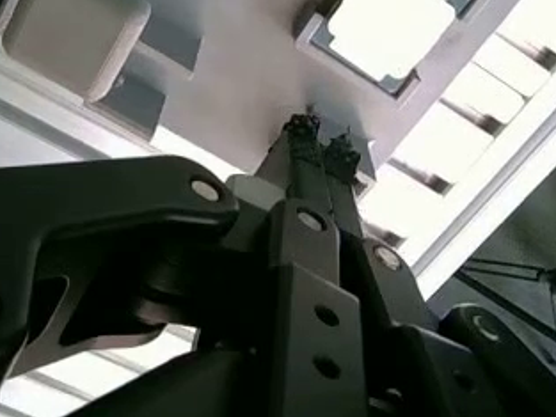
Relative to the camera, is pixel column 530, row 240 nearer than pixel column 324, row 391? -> No.
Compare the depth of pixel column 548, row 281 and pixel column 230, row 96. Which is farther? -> Checking pixel column 548, row 281 against pixel column 230, row 96, the farther from the camera turns out to be pixel column 548, row 281.
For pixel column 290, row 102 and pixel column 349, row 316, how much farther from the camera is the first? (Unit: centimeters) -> Pixel column 290, row 102 is farther from the camera than pixel column 349, row 316 by 23.7 centimetres.
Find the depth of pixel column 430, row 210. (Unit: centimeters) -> In this image, the depth of pixel column 430, row 210 is roughly 37.6 centimetres.
